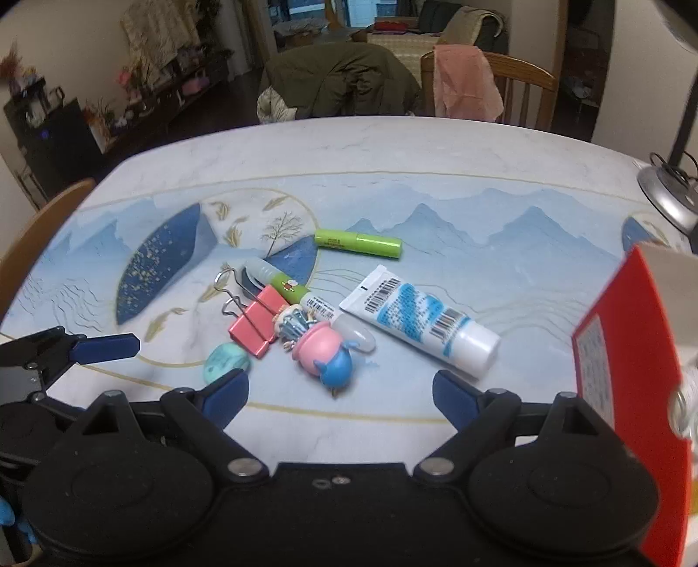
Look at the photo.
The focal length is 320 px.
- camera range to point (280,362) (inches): 9.7
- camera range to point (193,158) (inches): 19.4
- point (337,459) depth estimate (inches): 7.8
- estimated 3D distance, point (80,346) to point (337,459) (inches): 7.6
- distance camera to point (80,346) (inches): 6.7
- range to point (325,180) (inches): 15.1
